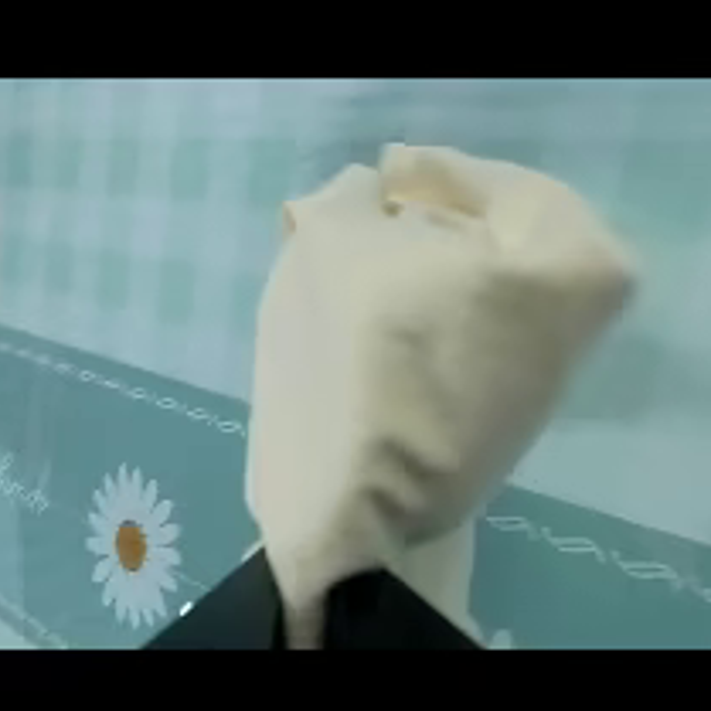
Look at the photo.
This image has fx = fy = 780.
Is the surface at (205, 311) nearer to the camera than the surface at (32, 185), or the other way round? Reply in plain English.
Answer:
The surface at (205, 311) is closer.
